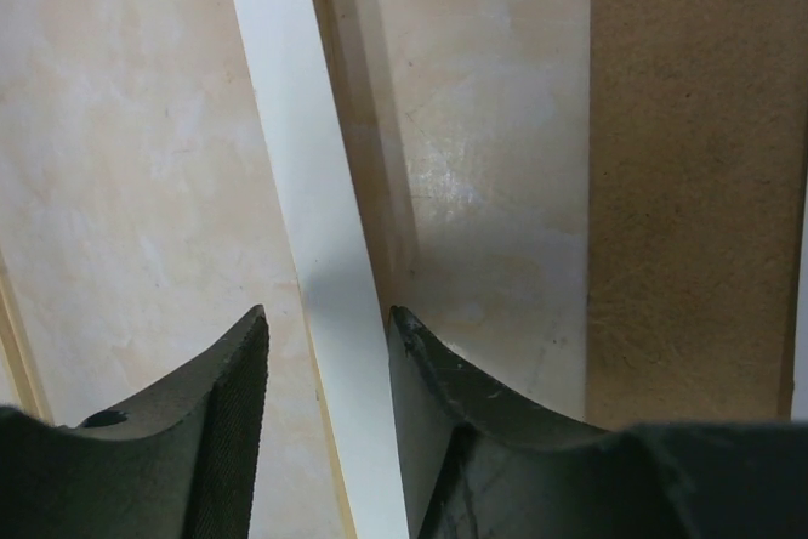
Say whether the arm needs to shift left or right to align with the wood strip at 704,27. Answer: Right for the wood strip at 704,27.
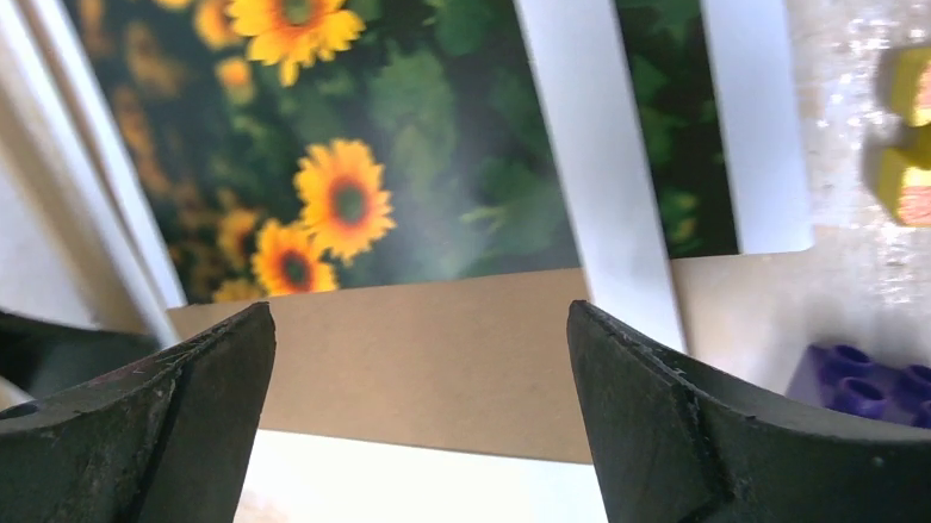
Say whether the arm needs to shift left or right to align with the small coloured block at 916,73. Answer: Right for the small coloured block at 916,73.
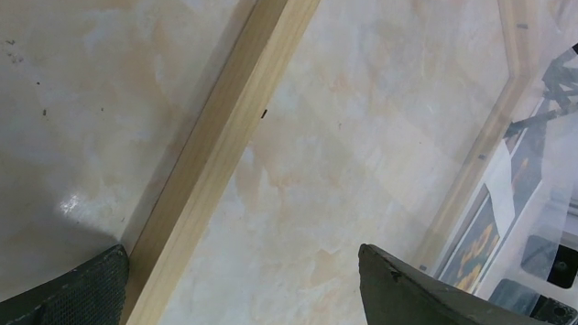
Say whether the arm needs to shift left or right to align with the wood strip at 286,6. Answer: Right for the wood strip at 286,6.
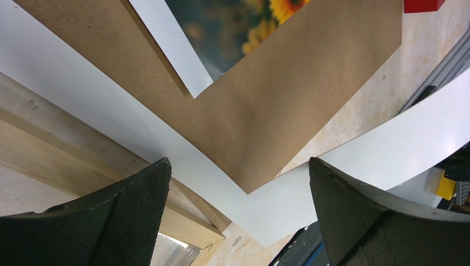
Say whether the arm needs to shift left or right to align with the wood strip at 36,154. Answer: Left for the wood strip at 36,154.
